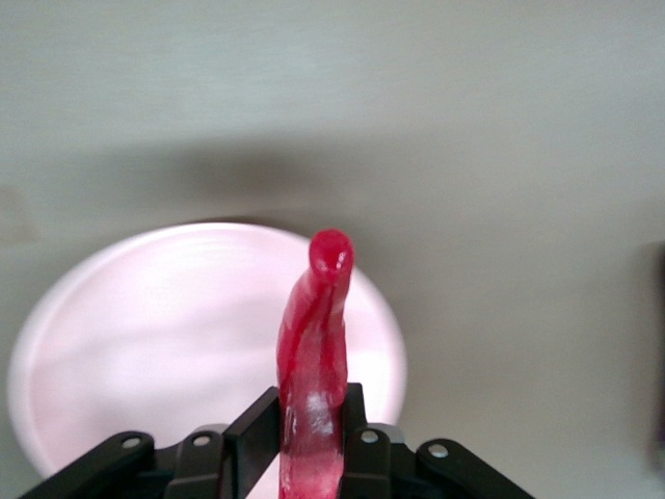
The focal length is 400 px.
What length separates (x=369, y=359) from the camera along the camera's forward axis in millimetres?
246

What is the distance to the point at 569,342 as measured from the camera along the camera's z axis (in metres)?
0.29

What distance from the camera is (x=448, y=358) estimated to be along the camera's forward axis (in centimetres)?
27.8

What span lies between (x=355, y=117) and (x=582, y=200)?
0.16 metres

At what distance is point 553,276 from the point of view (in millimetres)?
275

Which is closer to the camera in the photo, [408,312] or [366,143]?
[366,143]

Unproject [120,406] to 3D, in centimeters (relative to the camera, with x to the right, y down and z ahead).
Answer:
(-12.5, 8.8, 23.1)

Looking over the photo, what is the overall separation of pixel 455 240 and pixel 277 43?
15.2 centimetres

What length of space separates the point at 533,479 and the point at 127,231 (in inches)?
14.13

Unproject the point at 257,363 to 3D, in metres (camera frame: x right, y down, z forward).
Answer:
(-0.047, 0.066, 0.243)

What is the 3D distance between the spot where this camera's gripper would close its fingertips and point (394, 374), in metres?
0.09

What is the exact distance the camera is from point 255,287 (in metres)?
0.23

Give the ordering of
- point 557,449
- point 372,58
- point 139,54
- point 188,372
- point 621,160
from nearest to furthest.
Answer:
point 139,54
point 372,58
point 188,372
point 621,160
point 557,449

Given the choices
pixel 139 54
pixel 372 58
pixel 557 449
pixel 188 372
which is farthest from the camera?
pixel 557 449

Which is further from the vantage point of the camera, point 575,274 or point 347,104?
point 575,274

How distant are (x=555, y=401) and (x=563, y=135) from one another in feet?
0.66

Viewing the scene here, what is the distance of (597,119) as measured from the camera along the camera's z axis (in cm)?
24.8

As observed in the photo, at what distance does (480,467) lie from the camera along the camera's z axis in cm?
10.3

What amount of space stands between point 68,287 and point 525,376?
300 millimetres

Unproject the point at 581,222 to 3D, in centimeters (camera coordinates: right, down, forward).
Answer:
(16.4, -2.1, 26.7)

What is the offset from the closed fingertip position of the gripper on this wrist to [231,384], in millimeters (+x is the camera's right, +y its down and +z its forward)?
(-53, 17, 80)

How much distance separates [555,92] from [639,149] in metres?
0.08

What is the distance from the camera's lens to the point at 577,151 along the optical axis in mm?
251

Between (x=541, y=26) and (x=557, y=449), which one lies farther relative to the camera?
(x=557, y=449)

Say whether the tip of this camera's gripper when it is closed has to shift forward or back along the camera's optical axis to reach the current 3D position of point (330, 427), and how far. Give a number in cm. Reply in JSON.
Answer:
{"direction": "back", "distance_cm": 3.2}

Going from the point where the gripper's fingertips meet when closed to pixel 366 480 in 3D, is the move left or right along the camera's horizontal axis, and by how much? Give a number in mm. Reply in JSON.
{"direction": "right", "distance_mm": 17}

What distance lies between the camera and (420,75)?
8.64 inches
